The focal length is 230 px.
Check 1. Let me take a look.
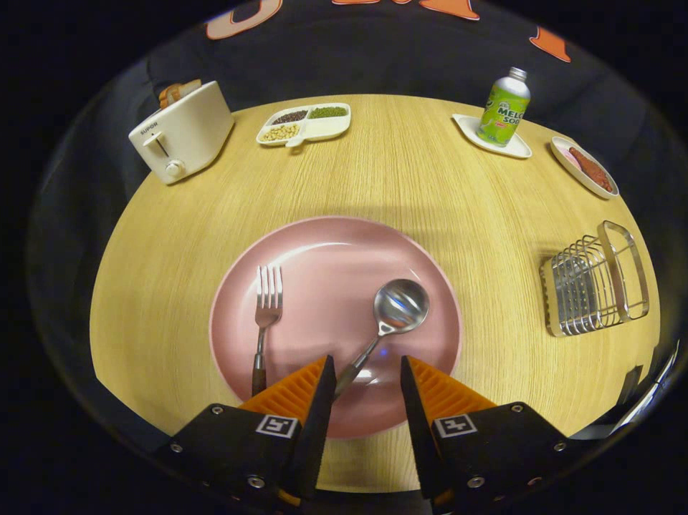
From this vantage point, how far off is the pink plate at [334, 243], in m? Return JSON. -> {"answer_m": 0.221}
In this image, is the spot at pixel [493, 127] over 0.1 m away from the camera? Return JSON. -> {"answer": true}
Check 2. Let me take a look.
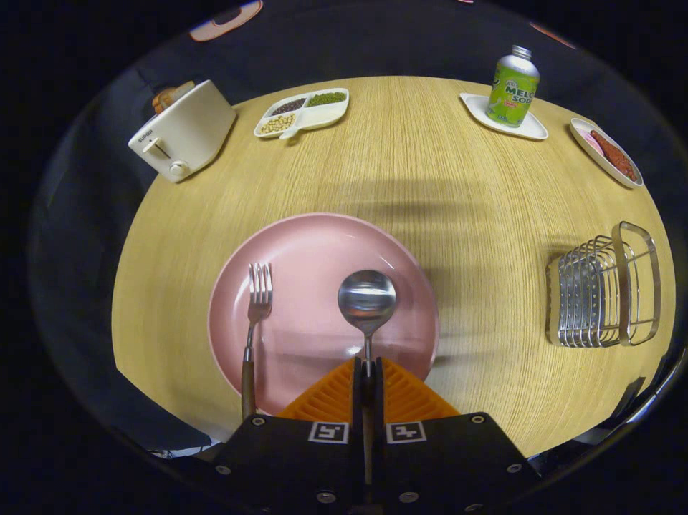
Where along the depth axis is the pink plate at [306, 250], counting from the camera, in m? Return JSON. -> {"answer_m": 0.222}
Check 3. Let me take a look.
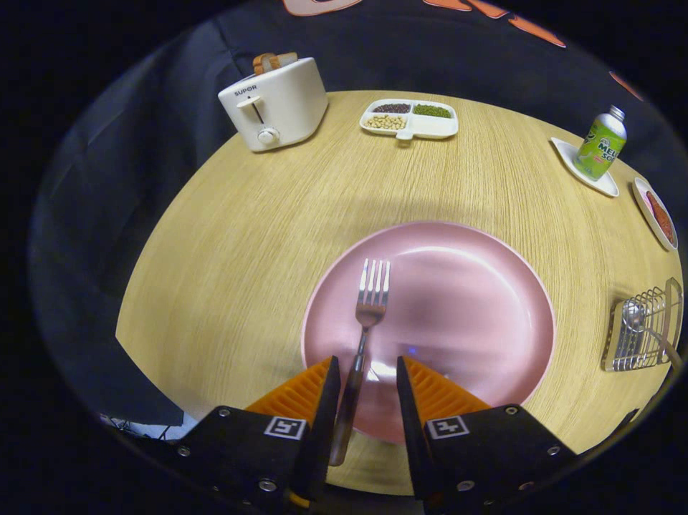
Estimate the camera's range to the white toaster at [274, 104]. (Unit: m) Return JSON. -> {"answer_m": 0.242}
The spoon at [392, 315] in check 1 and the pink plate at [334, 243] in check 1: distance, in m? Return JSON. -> {"answer_m": 0.094}
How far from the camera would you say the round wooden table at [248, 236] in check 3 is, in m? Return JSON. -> {"answer_m": 0.267}
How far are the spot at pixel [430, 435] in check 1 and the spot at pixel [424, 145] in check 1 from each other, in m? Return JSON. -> {"answer_m": 0.373}
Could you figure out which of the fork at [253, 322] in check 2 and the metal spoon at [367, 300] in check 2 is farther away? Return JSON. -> {"answer": "fork"}
